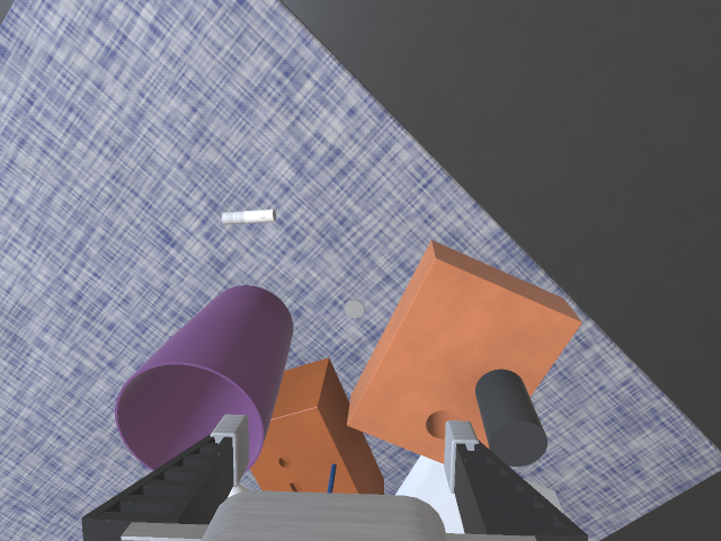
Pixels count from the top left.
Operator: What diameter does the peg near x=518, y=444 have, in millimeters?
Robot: 41 millimetres
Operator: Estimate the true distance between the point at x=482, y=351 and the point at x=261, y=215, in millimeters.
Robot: 213 millimetres
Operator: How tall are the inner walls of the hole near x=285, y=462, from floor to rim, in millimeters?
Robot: 7 millimetres
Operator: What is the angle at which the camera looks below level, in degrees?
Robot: 68 degrees
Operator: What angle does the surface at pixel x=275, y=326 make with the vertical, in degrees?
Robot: 4 degrees
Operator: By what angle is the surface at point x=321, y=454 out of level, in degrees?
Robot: 0 degrees
